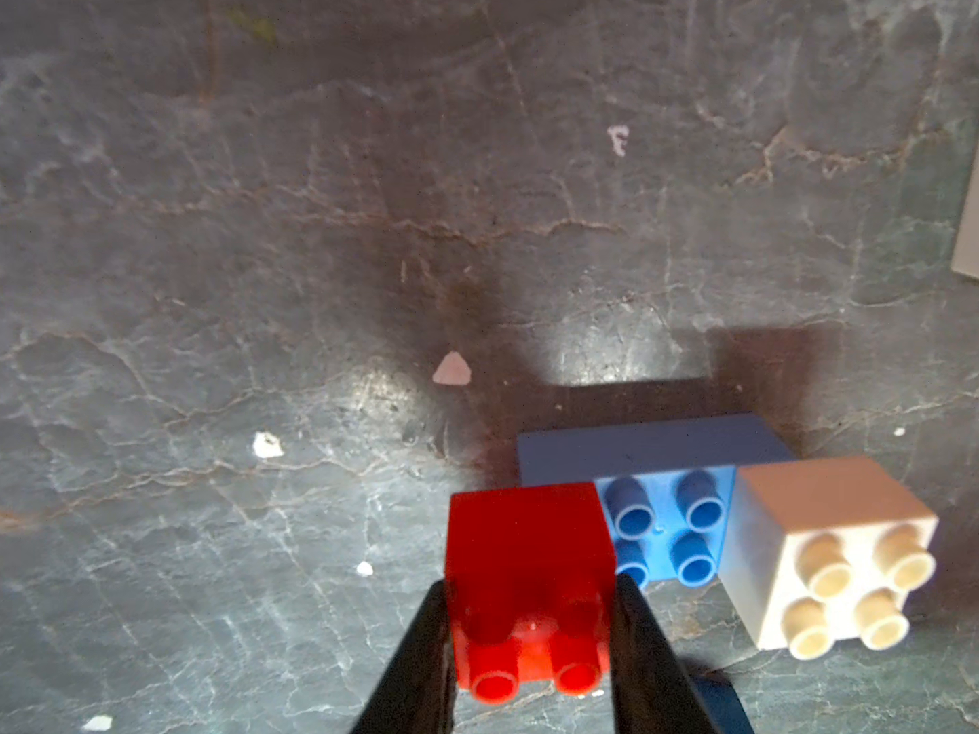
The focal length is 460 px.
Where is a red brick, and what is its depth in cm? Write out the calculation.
Position in the image: (530, 543)
Edge pixels: (448, 600), (614, 587)
Size in pixels = sqrt((614 - 448)^2 + (600 - 587)^2) = 167 px
True size: about 3.0 cm
Distance = focal length * true size / size in pixels = 460 * 3.0 / 167 = 8.3 cm
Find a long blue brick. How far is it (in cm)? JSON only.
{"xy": [659, 522], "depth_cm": 10.6}
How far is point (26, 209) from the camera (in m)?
0.086
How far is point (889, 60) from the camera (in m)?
0.092
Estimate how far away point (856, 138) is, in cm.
9.7
